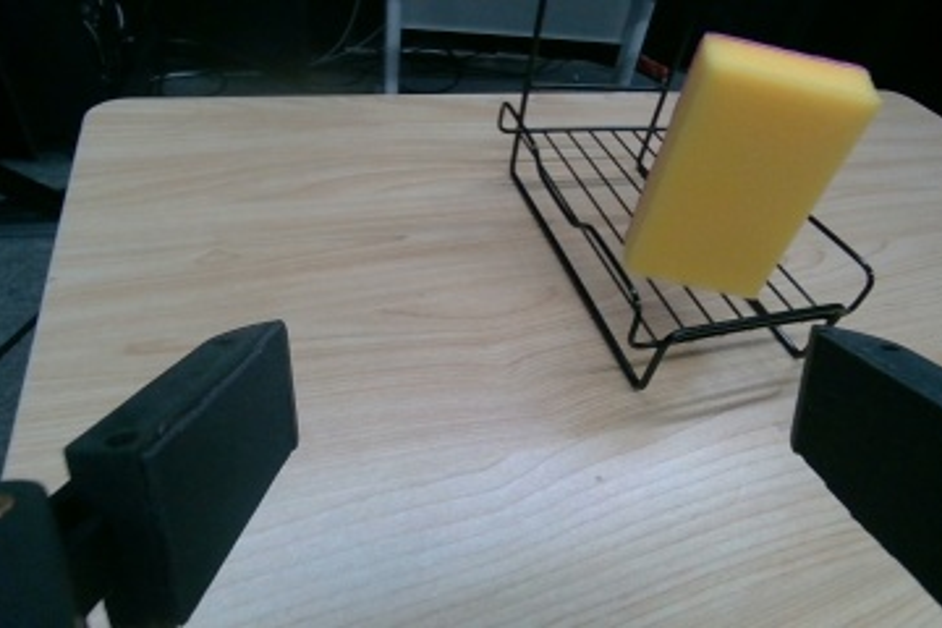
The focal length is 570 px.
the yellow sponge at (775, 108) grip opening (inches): 2.8
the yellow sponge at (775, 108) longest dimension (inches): 4.3
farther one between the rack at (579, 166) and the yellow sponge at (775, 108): rack
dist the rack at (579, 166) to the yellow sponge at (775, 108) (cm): 21.1
